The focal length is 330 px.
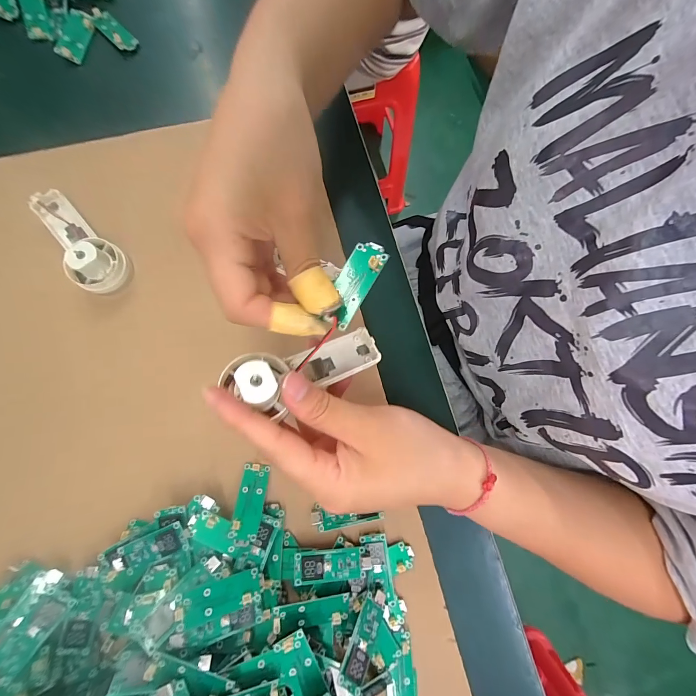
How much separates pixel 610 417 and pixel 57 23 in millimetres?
532

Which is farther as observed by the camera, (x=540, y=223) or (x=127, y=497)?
(x=127, y=497)

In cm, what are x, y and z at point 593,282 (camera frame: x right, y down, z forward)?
(11.9, -3.2, 15.9)

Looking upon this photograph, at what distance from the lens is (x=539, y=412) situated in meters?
0.202

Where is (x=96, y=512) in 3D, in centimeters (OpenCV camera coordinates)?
(-17.8, 11.7, 23.1)

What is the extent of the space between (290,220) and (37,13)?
0.383 metres

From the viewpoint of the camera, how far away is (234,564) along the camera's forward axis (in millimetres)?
220

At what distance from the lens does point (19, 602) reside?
0.208m

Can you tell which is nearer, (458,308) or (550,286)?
(550,286)

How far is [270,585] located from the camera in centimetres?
22.1

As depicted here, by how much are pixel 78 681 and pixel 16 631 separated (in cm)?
5.0

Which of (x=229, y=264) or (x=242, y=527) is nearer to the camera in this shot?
(x=229, y=264)

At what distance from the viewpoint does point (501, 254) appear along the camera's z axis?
20.0 centimetres

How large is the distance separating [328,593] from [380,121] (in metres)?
1.305

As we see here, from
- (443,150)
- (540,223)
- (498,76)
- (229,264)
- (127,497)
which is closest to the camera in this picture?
(229,264)

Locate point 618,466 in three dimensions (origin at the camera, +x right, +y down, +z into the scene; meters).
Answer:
(0.144, 0.063, 0.174)

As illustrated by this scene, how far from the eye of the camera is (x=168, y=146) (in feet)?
0.912

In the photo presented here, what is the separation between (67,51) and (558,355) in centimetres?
46.6

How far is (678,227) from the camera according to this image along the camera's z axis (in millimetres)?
131

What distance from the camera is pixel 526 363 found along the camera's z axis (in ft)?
0.668

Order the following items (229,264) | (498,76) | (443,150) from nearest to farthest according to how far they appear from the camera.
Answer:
(229,264), (498,76), (443,150)

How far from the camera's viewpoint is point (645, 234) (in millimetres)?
138

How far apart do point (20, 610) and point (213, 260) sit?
26.0 centimetres
